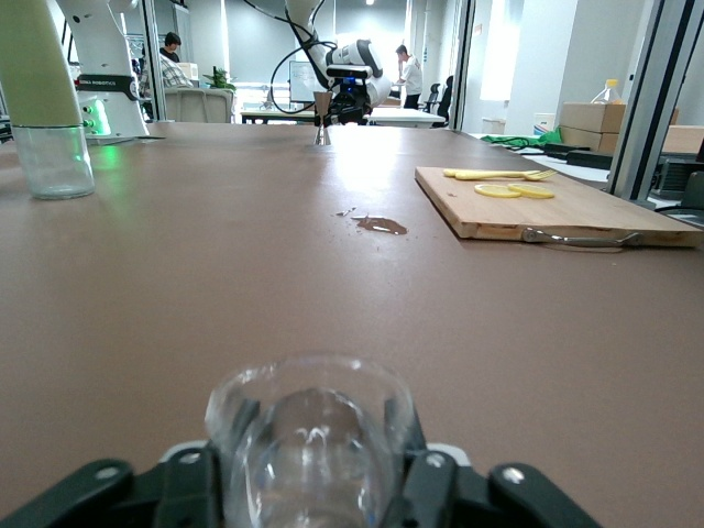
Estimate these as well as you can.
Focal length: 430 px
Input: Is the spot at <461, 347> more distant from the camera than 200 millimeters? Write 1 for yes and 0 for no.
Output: 1
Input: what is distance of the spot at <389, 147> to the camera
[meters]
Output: approximately 1.093 meters
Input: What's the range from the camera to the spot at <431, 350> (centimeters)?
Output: approximately 23.1 centimeters
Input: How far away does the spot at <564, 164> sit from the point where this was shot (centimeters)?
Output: approximately 97.2 centimeters
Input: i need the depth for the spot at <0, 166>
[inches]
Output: approximately 26.8 inches
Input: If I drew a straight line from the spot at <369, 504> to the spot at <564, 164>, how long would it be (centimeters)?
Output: approximately 102.1 centimeters
